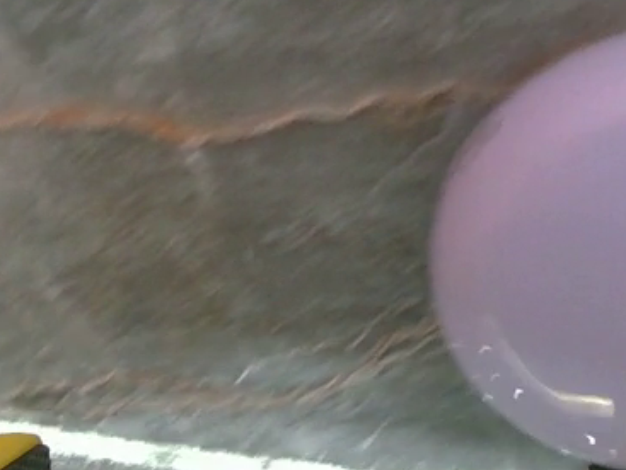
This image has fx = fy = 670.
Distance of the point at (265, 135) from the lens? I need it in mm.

81

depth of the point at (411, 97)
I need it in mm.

77

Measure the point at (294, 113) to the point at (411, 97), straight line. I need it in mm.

14

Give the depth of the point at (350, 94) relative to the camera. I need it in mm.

77

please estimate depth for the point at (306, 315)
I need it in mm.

92

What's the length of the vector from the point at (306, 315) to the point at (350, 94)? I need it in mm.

32

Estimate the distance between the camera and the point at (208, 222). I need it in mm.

87

